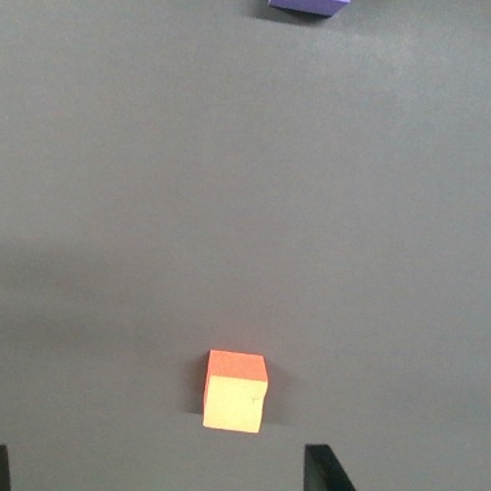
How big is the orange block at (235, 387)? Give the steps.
Actual size ≈ 8.1 cm
Opposite edges: (231, 429), (240, 354)
Size in the image = √((240 − 231)² + (429 − 354)²) = 76 px
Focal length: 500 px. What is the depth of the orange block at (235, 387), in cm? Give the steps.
Distance from the camera = focal length × actual size ÷ size in the image = 500 × 8.1 ÷ 76 = 53.3 cm
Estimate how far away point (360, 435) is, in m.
0.595
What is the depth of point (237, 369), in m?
0.539
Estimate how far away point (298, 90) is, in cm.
48.5
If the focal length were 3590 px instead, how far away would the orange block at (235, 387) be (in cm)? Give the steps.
Distance from the camera = focal length × actual size ÷ size in the image = 3590 × 8.1 ÷ 76 = 382.6 cm
